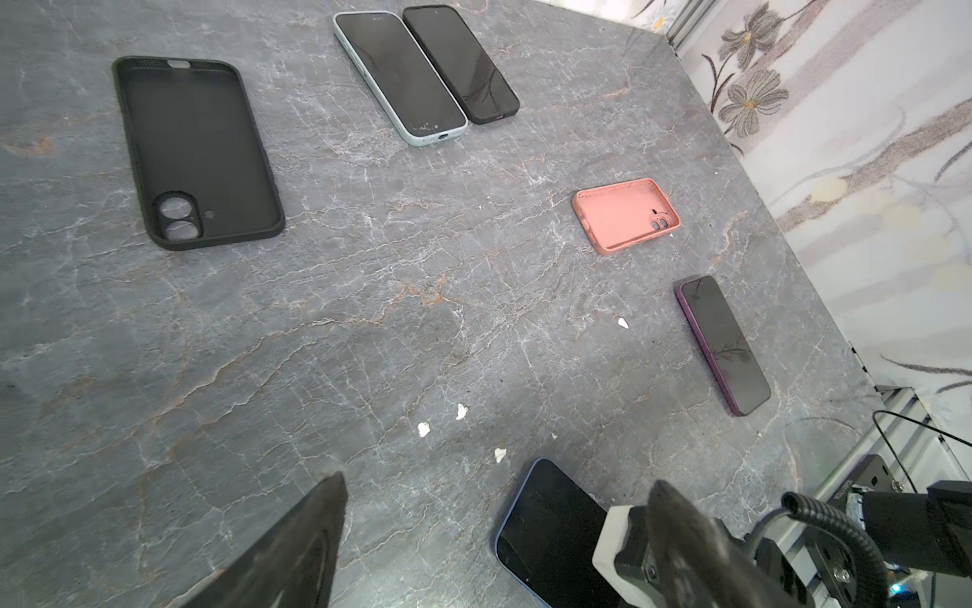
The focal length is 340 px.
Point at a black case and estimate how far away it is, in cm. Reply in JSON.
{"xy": [200, 152], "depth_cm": 24.2}
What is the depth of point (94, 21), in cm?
25.0
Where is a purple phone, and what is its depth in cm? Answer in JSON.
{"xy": [723, 342], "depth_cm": 38.7}
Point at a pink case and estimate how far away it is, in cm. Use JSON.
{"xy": [625, 216], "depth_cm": 41.0}
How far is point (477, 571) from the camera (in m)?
0.221
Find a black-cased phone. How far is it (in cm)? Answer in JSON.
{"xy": [459, 64], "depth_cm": 37.9}
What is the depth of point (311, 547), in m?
0.079
